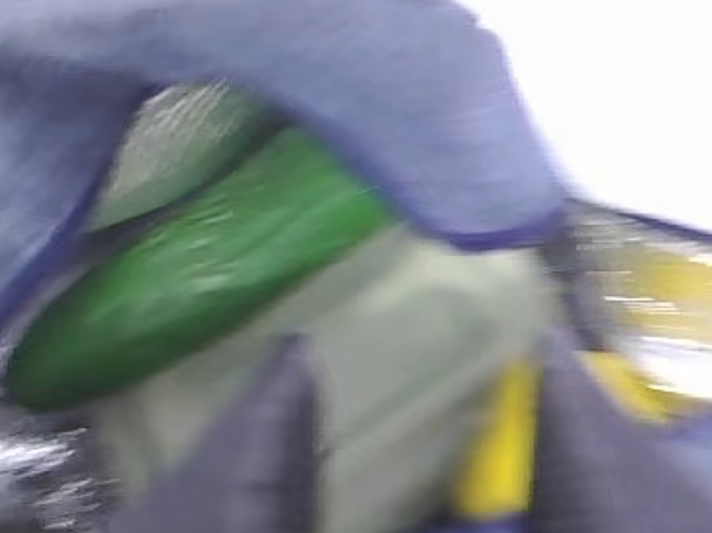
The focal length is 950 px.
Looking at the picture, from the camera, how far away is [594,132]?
329mm

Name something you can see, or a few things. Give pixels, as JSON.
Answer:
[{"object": "cucumber", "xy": [198, 266]}]

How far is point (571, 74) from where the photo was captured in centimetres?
33.8

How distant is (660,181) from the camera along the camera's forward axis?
1.034 ft

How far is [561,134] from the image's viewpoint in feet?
1.098

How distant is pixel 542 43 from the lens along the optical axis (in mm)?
345

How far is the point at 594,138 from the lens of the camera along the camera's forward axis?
32.8cm
